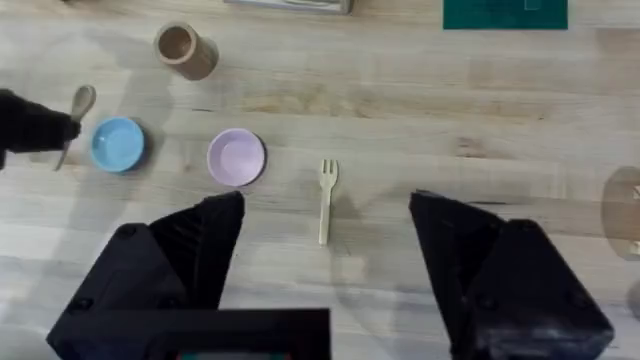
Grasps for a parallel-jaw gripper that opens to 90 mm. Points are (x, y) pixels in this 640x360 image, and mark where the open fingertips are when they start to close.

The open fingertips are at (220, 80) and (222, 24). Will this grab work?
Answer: No

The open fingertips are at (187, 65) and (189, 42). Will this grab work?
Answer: No

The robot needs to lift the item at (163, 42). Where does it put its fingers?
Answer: [[166, 75], [206, 32]]

